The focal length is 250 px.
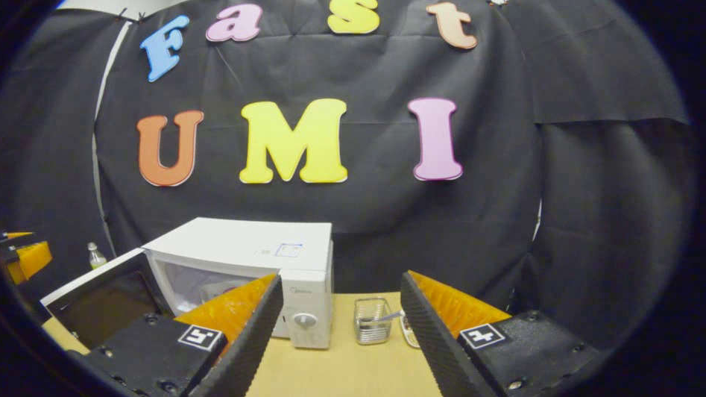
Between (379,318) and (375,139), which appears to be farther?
(375,139)

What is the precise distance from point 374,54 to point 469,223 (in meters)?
0.70

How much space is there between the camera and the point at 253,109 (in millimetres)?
676

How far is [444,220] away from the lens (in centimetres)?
71.8

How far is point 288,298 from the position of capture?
36.9 centimetres

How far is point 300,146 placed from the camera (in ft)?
2.30

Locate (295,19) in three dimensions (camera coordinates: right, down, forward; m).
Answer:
(-0.188, -0.721, 0.603)

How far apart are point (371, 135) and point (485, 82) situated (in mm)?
471

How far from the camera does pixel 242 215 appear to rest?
2.386 feet

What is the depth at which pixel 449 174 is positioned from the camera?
69.7 cm

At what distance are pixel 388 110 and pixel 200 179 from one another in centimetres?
65.4

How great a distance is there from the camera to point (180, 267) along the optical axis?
451mm

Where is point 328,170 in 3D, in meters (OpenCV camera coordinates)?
(-0.074, -0.095, 0.712)

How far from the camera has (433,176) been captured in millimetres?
700

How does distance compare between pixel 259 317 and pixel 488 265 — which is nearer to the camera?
pixel 259 317

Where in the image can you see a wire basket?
(372, 321)

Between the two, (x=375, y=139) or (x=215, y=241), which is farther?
(x=375, y=139)

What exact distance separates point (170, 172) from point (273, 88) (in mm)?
471
